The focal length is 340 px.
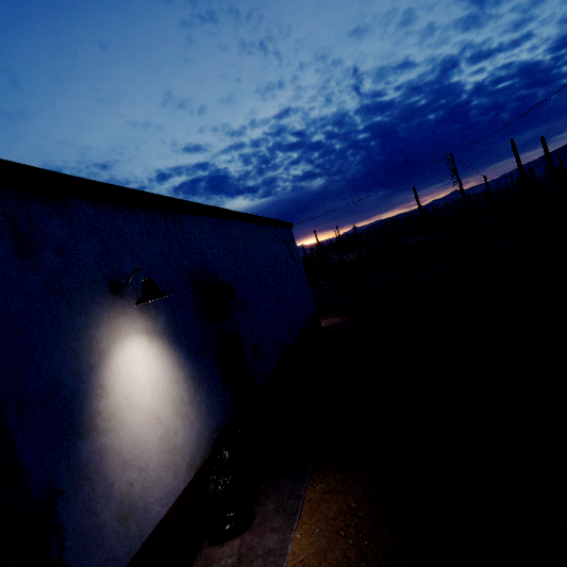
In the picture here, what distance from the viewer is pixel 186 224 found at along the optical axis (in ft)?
21.7

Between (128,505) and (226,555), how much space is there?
150 cm

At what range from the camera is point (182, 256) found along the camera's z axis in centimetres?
616

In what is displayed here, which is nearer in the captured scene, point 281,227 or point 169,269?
point 169,269

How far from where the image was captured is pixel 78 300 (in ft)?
12.6

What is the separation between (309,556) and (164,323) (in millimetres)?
3457

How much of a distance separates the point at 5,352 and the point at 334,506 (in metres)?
4.24

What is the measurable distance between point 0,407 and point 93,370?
3.09 ft

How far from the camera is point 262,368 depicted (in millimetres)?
8178

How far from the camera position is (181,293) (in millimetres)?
5819

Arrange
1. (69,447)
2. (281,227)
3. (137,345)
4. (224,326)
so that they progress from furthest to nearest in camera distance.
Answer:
(281,227) → (224,326) → (137,345) → (69,447)

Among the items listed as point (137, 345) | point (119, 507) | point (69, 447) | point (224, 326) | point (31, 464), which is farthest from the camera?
point (224, 326)

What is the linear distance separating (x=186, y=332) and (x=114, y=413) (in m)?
1.89

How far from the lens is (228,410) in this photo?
246 inches

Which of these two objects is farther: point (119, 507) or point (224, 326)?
point (224, 326)

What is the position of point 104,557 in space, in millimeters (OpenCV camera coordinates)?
(-1729, 2639, 3400)

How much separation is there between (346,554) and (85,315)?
156 inches

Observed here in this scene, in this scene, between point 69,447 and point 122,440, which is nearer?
point 69,447

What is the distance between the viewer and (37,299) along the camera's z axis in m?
3.40

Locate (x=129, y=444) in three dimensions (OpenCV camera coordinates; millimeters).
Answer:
(-1786, 1845, 4008)

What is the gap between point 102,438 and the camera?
146 inches

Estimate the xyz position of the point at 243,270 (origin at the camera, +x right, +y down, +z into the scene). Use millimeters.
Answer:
(-1050, -341, 8714)

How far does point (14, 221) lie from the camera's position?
337cm
